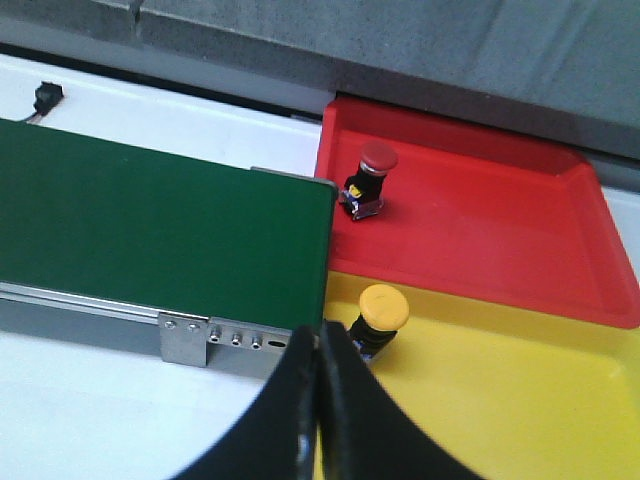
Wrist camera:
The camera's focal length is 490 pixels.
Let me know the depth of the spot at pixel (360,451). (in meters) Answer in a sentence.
The camera is separated from the spot at pixel (360,451) by 0.066 m.
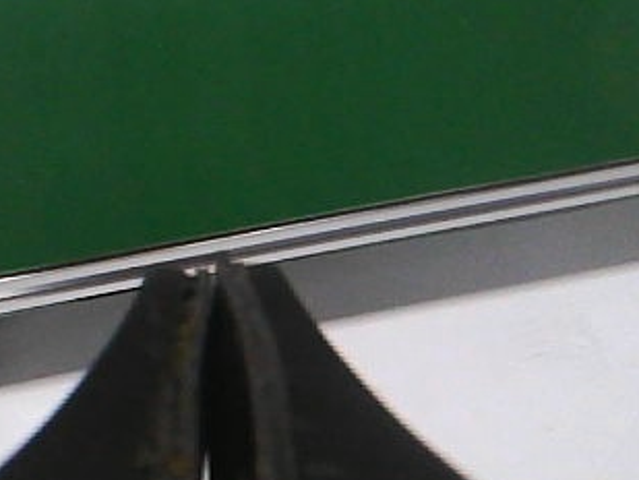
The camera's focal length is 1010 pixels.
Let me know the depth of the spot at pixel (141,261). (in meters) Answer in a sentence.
The camera is separated from the spot at pixel (141,261) by 0.351 m.
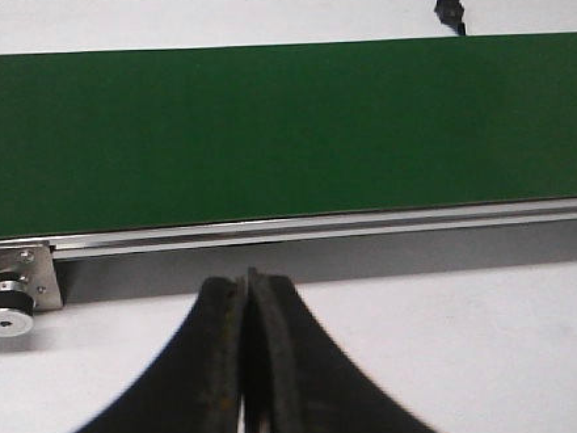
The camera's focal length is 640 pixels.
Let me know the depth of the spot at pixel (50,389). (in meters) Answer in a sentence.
The camera is separated from the spot at pixel (50,389) by 0.355 m.
